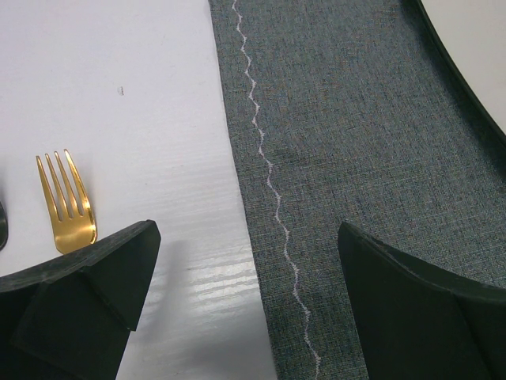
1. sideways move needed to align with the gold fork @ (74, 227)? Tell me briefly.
Close to 99 millimeters left.
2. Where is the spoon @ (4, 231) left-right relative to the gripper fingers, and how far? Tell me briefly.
140 millimeters left to line up with the spoon @ (4, 231).
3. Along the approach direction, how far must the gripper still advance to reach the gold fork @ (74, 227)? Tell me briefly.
About 12 millimeters along the axis.
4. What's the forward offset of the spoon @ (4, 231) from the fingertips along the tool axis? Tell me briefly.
About 10 millimeters along the axis.
